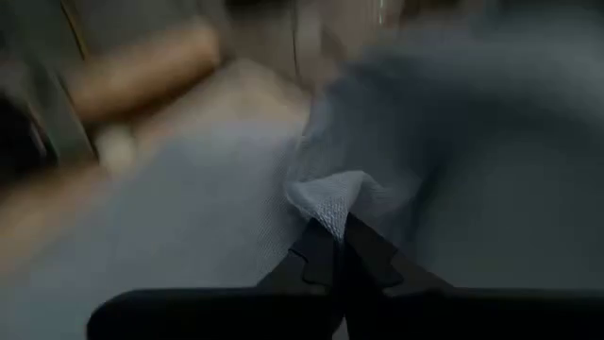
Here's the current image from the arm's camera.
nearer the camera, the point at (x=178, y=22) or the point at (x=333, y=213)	the point at (x=333, y=213)
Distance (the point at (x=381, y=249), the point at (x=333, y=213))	0.02 m
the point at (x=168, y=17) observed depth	2.03 m
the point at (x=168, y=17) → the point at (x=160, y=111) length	1.81 m
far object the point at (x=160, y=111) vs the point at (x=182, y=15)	the point at (x=182, y=15)
